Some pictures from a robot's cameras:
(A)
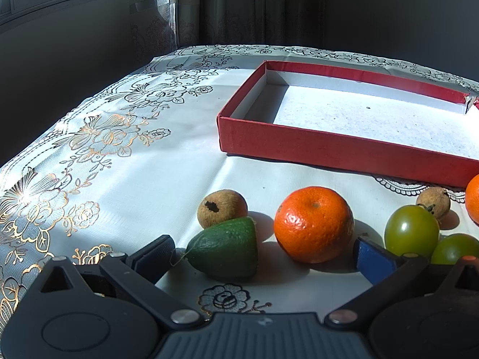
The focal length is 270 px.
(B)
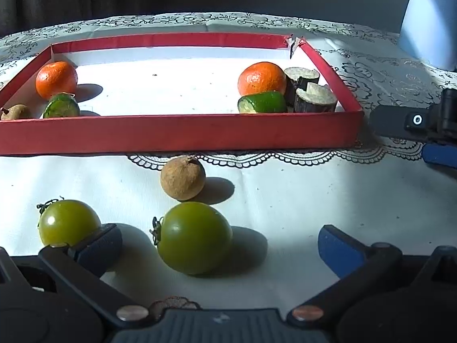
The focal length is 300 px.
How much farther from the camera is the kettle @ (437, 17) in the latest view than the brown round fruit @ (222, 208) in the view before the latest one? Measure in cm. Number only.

28.4

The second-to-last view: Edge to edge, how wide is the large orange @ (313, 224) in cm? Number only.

4.4

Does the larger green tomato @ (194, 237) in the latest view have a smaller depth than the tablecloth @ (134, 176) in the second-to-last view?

Yes.

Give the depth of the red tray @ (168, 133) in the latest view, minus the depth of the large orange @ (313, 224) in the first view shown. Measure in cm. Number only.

6.8

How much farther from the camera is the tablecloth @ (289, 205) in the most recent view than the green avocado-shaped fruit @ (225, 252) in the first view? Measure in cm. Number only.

5.5

